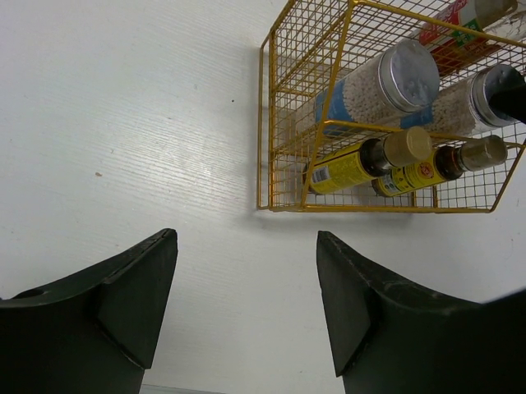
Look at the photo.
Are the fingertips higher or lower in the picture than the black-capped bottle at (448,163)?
Lower.
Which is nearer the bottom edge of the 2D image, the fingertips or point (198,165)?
The fingertips.
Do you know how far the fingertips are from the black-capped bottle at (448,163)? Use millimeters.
About 264 millimeters.
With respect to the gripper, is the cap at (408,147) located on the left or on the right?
Right.
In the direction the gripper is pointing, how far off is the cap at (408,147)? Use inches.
About 4.4 inches.
